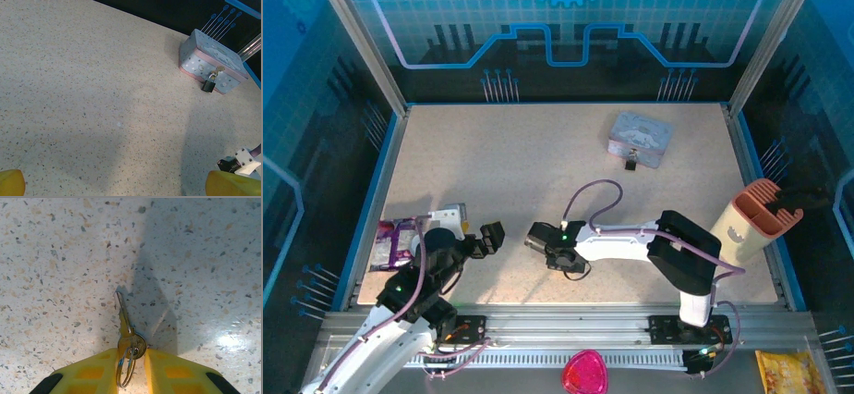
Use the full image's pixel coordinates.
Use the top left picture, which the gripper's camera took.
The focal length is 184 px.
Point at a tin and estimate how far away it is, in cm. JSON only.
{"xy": [206, 55], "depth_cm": 46.9}
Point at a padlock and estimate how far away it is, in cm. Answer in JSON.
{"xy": [207, 85], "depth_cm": 50.0}
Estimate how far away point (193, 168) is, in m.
0.340
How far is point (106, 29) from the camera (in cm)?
48.1
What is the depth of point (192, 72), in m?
0.515
